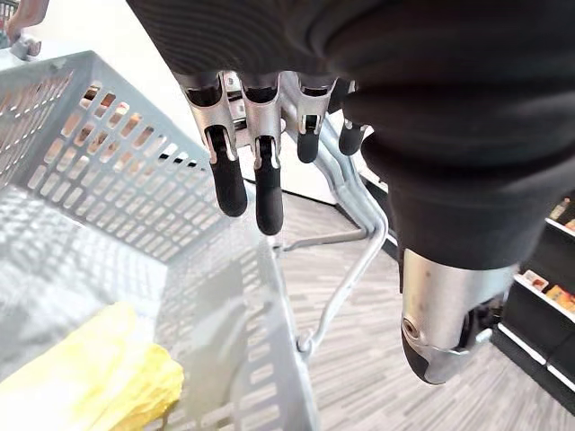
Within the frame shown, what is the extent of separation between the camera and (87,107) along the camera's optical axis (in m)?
0.29

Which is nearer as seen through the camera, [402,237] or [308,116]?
[402,237]

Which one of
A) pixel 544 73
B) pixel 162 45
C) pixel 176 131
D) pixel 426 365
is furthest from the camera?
pixel 176 131

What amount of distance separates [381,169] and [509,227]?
32 millimetres

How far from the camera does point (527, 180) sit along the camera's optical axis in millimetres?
55

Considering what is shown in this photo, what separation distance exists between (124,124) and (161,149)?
44mm

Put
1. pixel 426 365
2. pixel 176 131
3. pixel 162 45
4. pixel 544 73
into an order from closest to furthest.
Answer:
pixel 544 73 → pixel 162 45 → pixel 426 365 → pixel 176 131

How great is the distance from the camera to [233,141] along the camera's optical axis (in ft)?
0.45

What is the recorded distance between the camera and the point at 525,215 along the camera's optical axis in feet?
0.20

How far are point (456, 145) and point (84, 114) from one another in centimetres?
36.8

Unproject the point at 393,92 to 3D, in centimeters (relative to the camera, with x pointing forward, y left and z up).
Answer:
(5.7, -2.0, 2.7)

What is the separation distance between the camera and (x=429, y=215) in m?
0.07

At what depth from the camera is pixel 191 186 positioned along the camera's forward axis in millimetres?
357

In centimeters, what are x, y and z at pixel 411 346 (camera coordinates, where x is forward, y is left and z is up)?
(10.0, -4.3, -4.5)

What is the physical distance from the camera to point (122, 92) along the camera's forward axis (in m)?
0.29

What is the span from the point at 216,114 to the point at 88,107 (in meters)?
0.27

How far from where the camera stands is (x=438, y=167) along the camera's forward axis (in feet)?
0.20

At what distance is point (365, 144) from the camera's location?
0.239 ft

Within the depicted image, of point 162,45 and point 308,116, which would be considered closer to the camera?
point 162,45

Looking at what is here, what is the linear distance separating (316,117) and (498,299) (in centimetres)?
12.1

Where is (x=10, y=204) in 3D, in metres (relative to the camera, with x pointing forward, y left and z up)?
(0.281, 0.297, 0.020)

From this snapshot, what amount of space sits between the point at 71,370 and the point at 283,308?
144 millimetres

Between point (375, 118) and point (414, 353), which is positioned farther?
point (414, 353)
